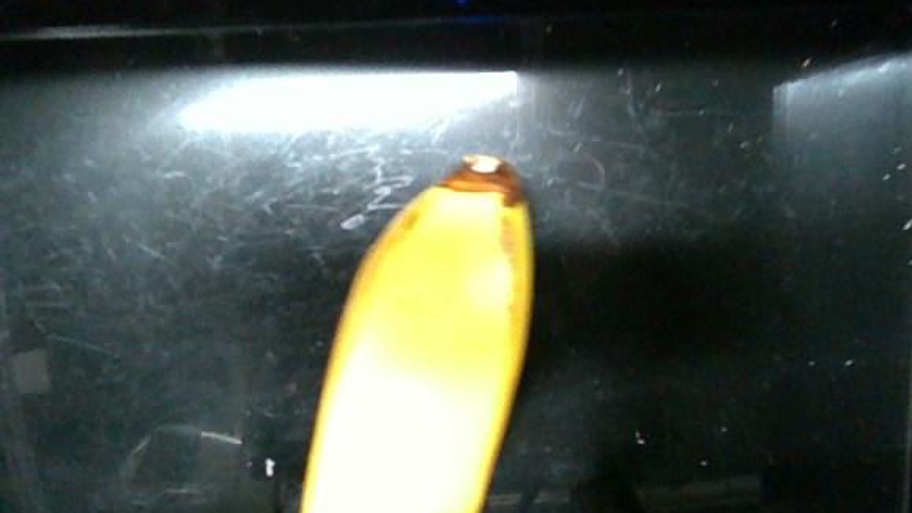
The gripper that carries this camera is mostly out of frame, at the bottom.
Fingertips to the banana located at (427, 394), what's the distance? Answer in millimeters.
I'd put it at 71 mm.
